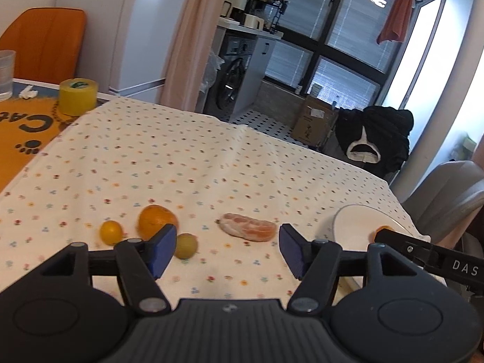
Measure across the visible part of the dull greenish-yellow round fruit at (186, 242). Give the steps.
Real size: about 2.9 cm
Endpoints: (184, 260), (188, 233)
Size in pixels = sqrt((188 - 184)^2 + (260 - 233)^2) = 27 px
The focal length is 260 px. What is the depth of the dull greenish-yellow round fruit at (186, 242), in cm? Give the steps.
Depth = focal length * real size / size in pixels = 260 * 2.9 / 27 = 27.9 cm
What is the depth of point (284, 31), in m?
2.544
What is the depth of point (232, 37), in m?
1.577
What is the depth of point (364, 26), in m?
2.173
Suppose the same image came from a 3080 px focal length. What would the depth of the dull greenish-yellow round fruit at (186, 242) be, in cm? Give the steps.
Depth = focal length * real size / size in pixels = 3080 * 2.9 / 27 = 330.8 cm
